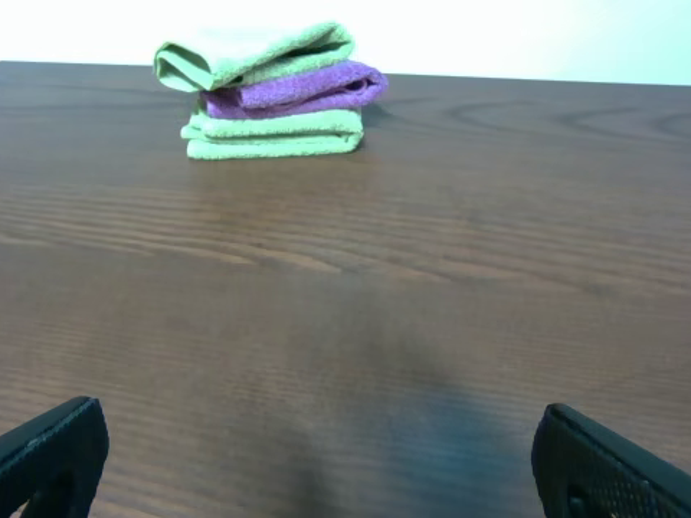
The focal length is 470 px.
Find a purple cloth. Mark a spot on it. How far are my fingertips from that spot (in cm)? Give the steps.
Where the fingertips would meet: pixel (311, 424), depth: about 9.5 cm
Purple cloth: pixel (343, 85), depth: about 41.3 cm
Ahead = object depth - fingertip depth = 41.3 - 9.5 = 31.8 cm
Right of the fingertips: about 2.5 cm
Down from the fingertips: about -18.8 cm
Straight-line distance = sqrt(ahead^2 + right^2 + down^2) = sqrt(31.8^2 + 2.5^2 + (-18.8)^2) = 37.0 cm
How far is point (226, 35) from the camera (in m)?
0.392
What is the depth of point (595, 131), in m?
0.453
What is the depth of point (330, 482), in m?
0.219
